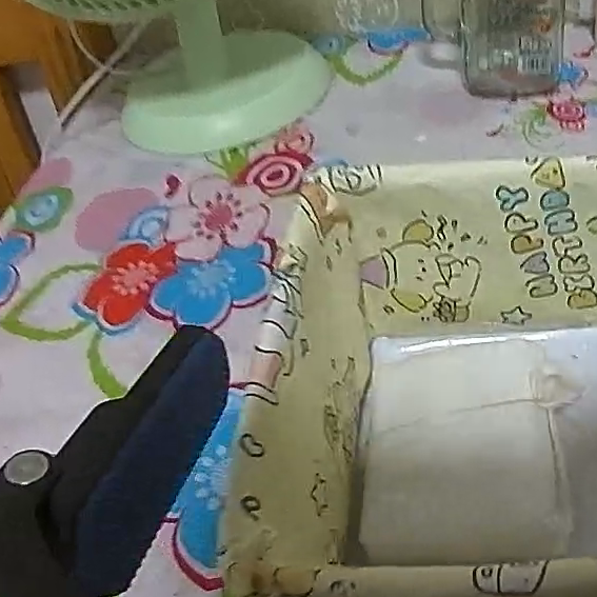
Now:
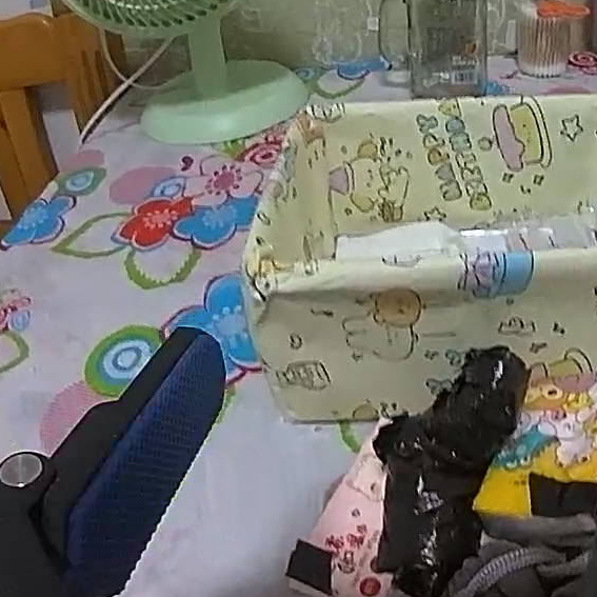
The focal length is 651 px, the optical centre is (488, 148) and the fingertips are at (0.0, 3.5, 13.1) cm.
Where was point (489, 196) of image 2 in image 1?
[596, 291]
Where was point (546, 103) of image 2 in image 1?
out of view
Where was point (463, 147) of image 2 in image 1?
[565, 230]
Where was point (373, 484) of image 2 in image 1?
out of view
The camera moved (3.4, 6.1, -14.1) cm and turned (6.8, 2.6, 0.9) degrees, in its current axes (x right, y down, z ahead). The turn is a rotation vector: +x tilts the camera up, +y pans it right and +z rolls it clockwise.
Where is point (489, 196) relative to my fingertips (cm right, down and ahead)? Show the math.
In image 1: (596, 291)
Lens distortion: small
With the camera's turn undone = (596, 291) rotated by (-6.8, -2.6, -0.9) degrees = (572, 372)
Shift in y = 372 - 196 = 176 px
Pixels from centre = 372 - 148 = 224 px
Depth = (focal length * move down - pixels from centre * move ahead) / shift = (651 * 6.1 - 224 * (-14.1)) / 176 = (3971.1 - (-3158.4)) / 176 = 7129.5 / 176 = 40.5 cm
Right of the camera = (x - centre x) * depth / focal length = (489 - 488) * 40.5 / 651 = 0.1 cm
Down from the camera = (y - centre y) * depth / focal length = (196 - 148) * 40.5 / 651 = 3.0 cm
From the fingertips = (right, down, depth) - fingertips = (0.1, 3.0, 40.5) - (0.0, 3.5, 13.1) = (0.1, -0.5, 27.4) cm
Between the fingers? no
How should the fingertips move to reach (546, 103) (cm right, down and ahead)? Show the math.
In image 1: out of view, so can't triangulate
Estimated depth ~ 38.5 cm
Right of the camera = (x - centre x) * depth / focal length = (546 - 488) * 38.5 / 651 = 3.4 cm
Down from the camera = (y - centre y) * depth / focal length = (103 - 148) * 38.5 / 651 = -2.7 cm
From the fingertips = (right, down, depth) - fingertips = (3.4, -2.7, 38.5) - (0.0, 3.5, 13.1) = (3.4, -6.2, 25.4) cm
Between the fingers? no
